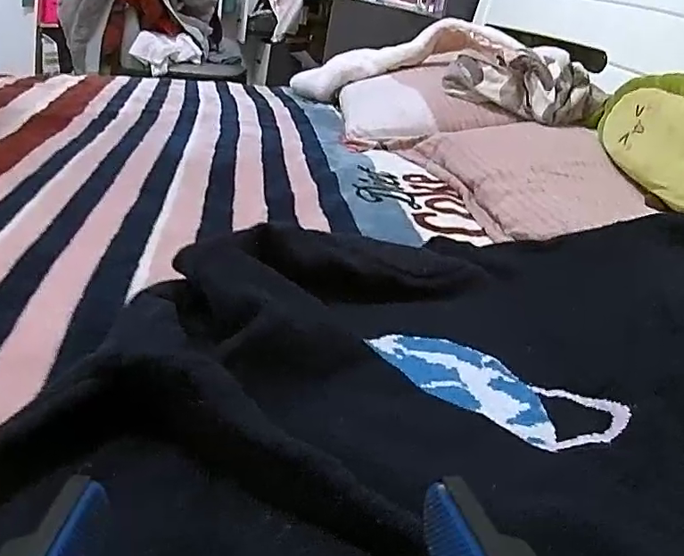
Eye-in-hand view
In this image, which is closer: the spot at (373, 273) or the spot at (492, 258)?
In the depth comparison of the spot at (373, 273) and the spot at (492, 258), the closer one is the spot at (373, 273).
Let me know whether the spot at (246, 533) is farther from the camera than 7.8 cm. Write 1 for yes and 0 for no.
1
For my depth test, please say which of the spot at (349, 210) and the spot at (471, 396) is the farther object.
Looking at the spot at (349, 210) and the spot at (471, 396), the one further back is the spot at (349, 210).
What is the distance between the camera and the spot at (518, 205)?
The distance from the camera to the spot at (518, 205) is 59.8 cm.
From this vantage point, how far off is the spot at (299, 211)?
From the viewpoint of this photo, the spot at (299, 211) is 57.2 cm away.
